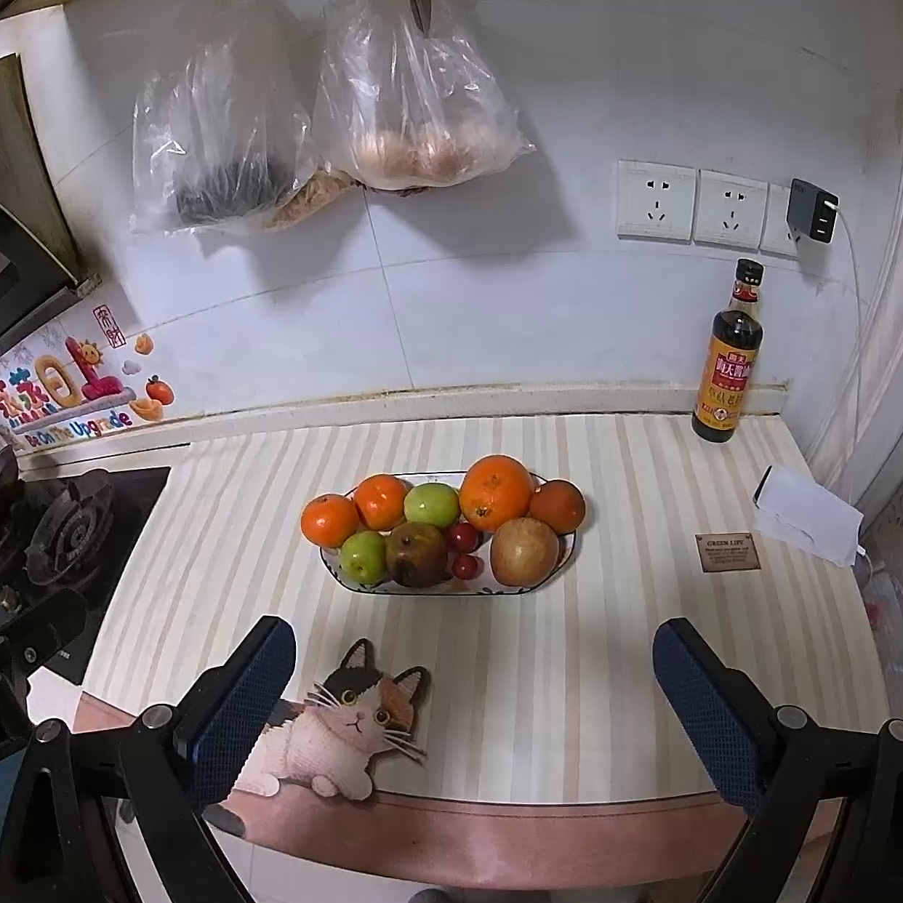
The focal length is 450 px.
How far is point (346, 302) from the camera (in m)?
0.502
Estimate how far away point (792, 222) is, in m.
0.335
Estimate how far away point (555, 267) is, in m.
0.453
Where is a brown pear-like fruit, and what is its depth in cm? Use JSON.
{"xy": [524, 550], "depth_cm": 39.3}
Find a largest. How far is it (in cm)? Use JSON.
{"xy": [496, 493], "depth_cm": 43.4}
